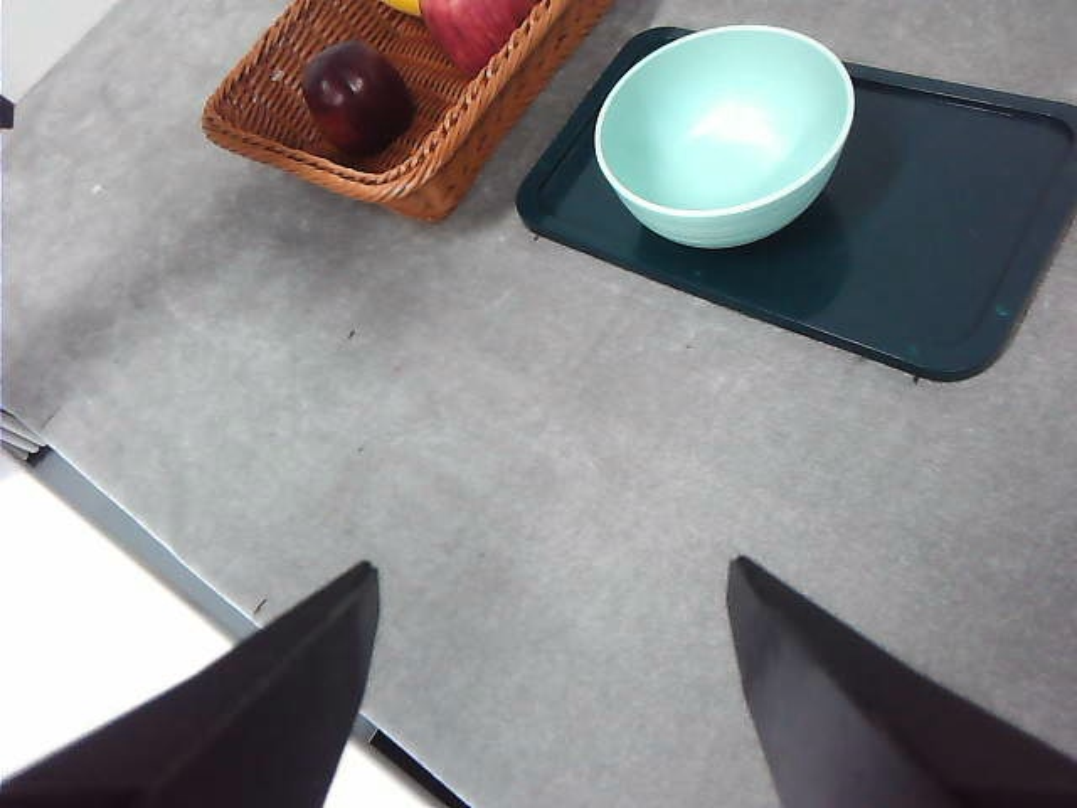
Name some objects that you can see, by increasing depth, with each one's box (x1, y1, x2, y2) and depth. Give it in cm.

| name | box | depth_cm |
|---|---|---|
| black tray | [517, 29, 1077, 380] | 36.6 |
| mint green bowl | [596, 25, 855, 247] | 41.7 |
| red apple | [303, 40, 414, 155] | 46.1 |
| brown wicker basket | [202, 0, 614, 221] | 50.7 |

